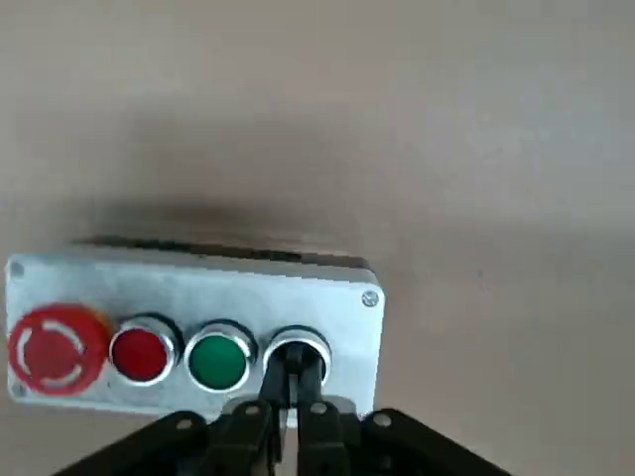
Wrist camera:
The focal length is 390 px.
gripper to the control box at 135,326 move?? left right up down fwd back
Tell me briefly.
The fingertips need to go 6.6 centimeters to the left, 1.9 centimeters up and 0.2 centimeters forward.
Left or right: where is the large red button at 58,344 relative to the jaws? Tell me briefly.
From what I can see, left.
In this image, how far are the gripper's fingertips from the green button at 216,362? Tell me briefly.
Around 3.4 centimeters, I'd say.
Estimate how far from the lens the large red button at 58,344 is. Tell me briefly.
About 15.1 centimeters.
